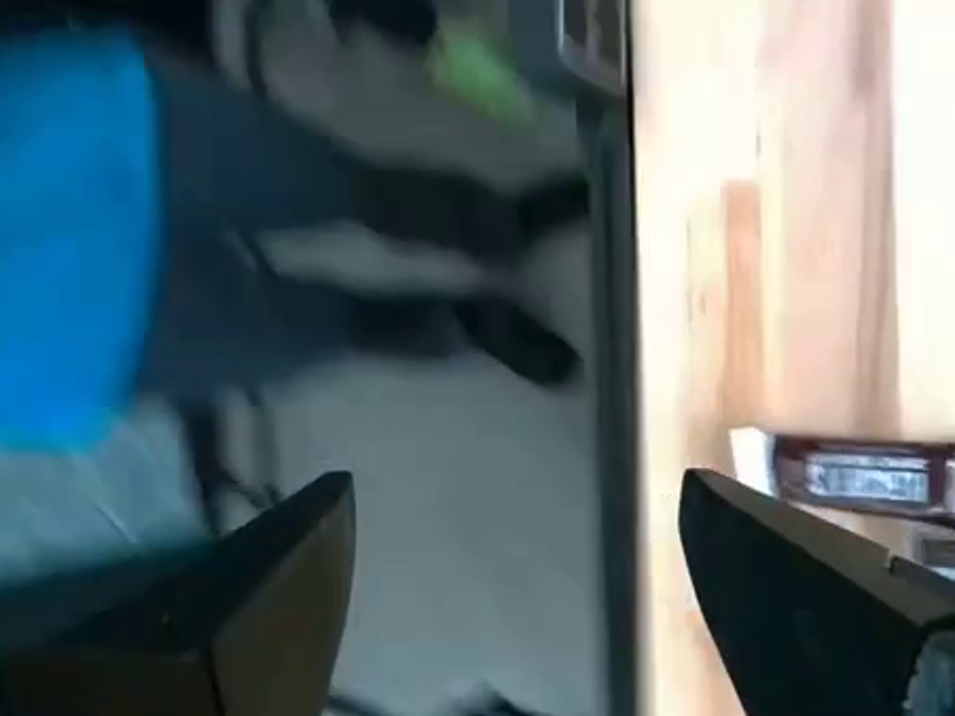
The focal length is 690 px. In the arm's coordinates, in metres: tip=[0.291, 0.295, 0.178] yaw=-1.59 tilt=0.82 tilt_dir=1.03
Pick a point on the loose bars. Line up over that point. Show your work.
Loose bars: pixel (873, 475)
Spot straight below the gripper: (835, 442)
Offset right in the image ≈ 0.012 m
Offset up in the image ≈ -0.011 m
Image right, in the arm's axes = (cos(yaw), sin(yaw)) = (cos(-1.59), sin(-1.59)) = (-0.019, -1.000)
Image up, in the arm's axes = (-sin(yaw), cos(yaw)) = (1.000, -0.019)
Move = offset right · image right + offset up · image up = 0.012 · (-0.019, -1.000) + (-0.011) · (1.000, -0.019) = (-0.011, -0.012) m
Goal = tip + move = (0.291, 0.295) + (-0.011, -0.012) = (0.280, 0.283) m
Distance to move = √((-0.011)² + (-0.012)²) = 0.016 m
Already lined up (within 0.02 m)? 0.016 < 0.02, so yes
